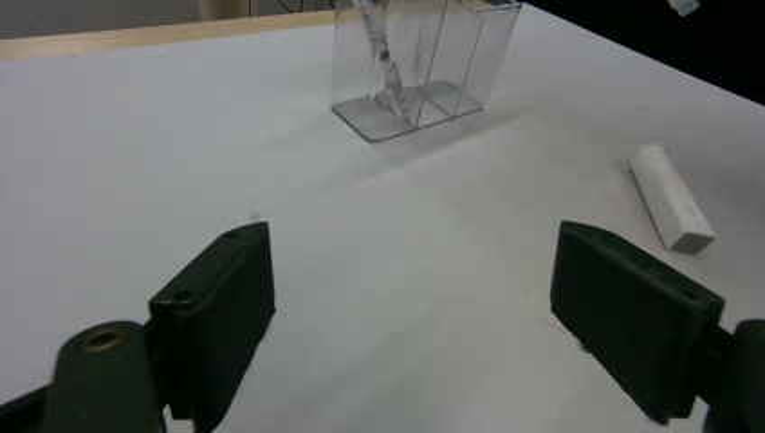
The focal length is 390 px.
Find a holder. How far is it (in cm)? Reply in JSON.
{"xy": [421, 49], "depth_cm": 25.0}
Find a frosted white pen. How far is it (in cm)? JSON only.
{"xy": [372, 24], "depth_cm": 23.5}
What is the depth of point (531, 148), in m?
0.311
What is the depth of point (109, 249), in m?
0.191
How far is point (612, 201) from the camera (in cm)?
27.7
